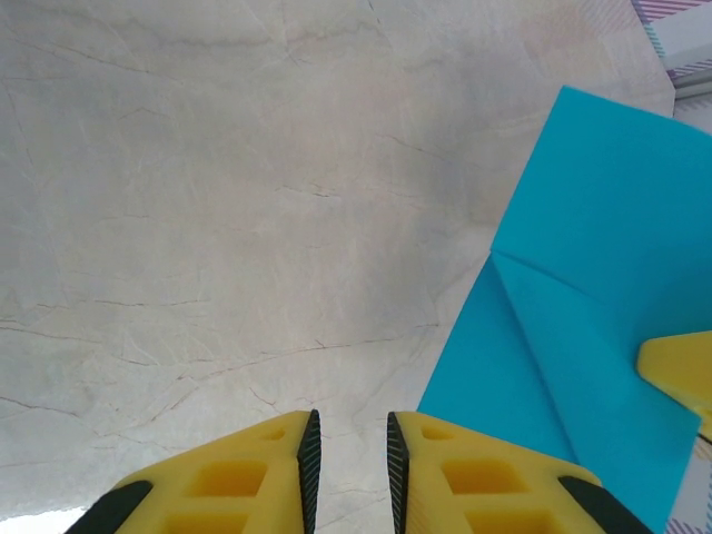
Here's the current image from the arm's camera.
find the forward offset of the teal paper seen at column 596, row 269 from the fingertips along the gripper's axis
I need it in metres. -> 0.100 meters.
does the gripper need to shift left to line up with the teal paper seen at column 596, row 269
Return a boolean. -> False
